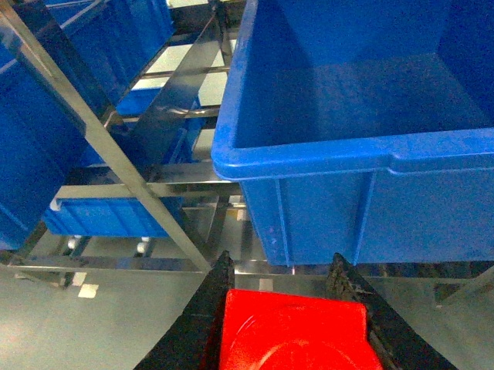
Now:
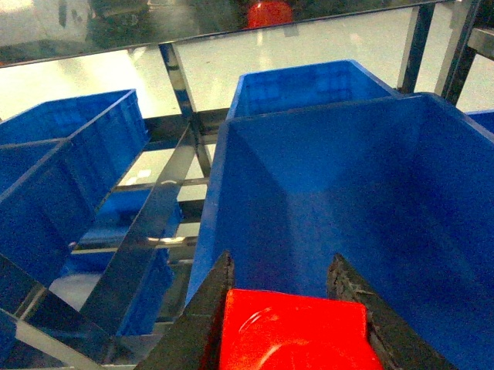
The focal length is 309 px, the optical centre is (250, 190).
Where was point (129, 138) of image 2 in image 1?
[155, 22]
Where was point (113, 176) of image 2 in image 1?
[141, 57]
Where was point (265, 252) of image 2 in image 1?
[290, 109]
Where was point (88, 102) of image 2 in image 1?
out of view
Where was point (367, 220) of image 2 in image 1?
[388, 85]
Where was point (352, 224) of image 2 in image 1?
[374, 88]
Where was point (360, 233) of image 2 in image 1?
[380, 95]
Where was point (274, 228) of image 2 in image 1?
[298, 92]
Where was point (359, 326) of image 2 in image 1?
on the gripper
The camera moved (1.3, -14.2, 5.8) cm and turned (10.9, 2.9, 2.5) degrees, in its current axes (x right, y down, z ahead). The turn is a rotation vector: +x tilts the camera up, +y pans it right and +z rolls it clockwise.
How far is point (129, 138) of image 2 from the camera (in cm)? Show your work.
Match in image 1: (155, 22)
Lens distortion: small
Corrected for the turn = (155, 22) rotated by (-10.9, -2.9, -2.5) degrees = (140, 94)
Disparity in y = 94 − 138 = -44 px
Pixels from centre = 94 − 190 = -96 px
Depth = (focal length × move down − pixels from centre × move ahead) ÷ disparity = (309 × (-14.2) − (-96) × 5.8) ÷ (-44) = (-4387.8 − (-556.8)) ÷ (-44) = -3831 ÷ (-44) = 87.1 cm
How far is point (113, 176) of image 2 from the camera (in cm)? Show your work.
Match in image 1: (141, 57)
Lens distortion: small
Corrected for the turn = (141, 57) rotated by (-10.9, -2.9, -2.5) degrees = (126, 125)
Disparity in y = 125 − 176 = -51 px
Pixels from centre = 125 − 190 = -65 px
Depth = (focal length × move down − pixels from centre × move ahead) ÷ disparity = (309 × (-14.2) − (-65) × 5.8) ÷ (-51) = (-4387.8 − (-377)) ÷ (-51) = -4010.8 ÷ (-51) = 78.6 cm
